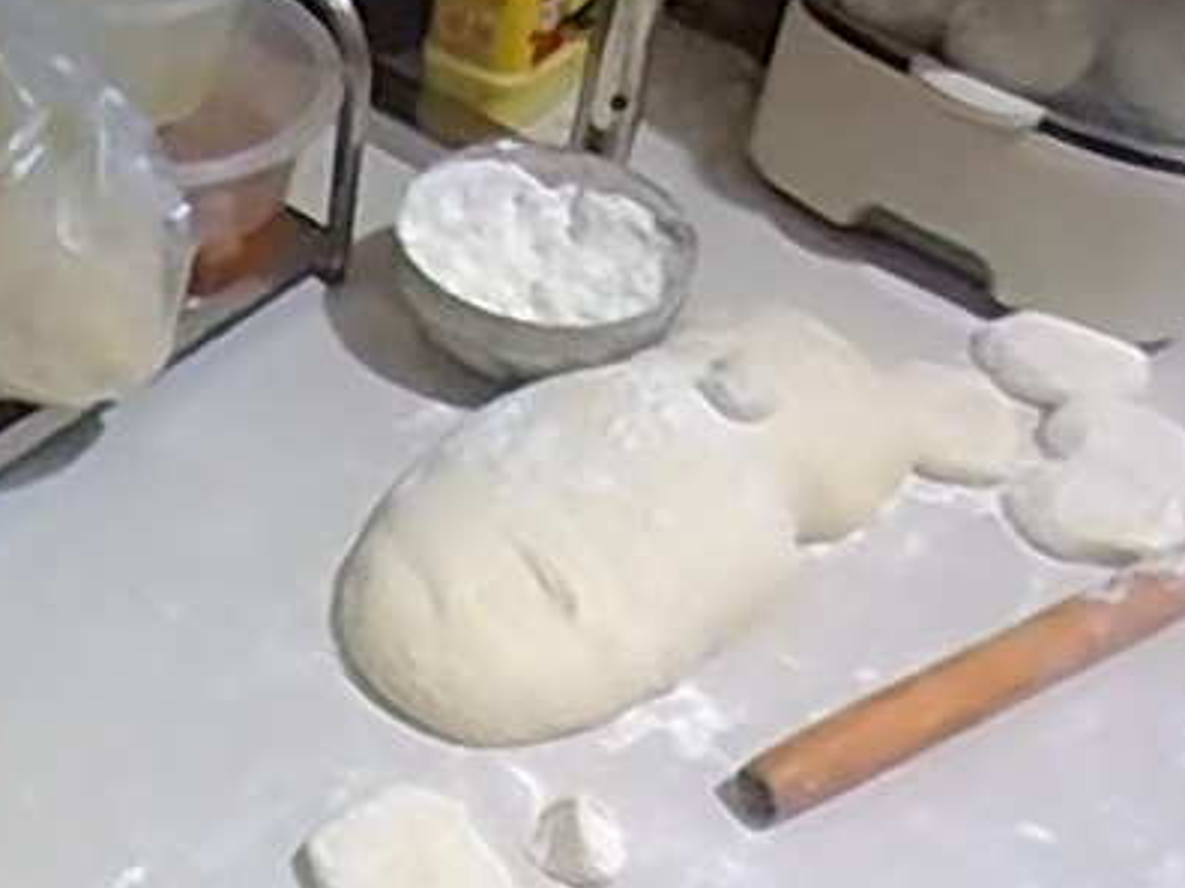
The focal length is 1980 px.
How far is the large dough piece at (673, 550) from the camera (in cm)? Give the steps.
Endpoints: (402, 719), (957, 368)
Real size: about 27.7 cm
Apparent size = sqrt((957 - 402)^2 + (719 - 368)^2) = 657 px
Depth = focal length * real size / apparent size = 1980 * 27.7 / 657 = 83.5 cm
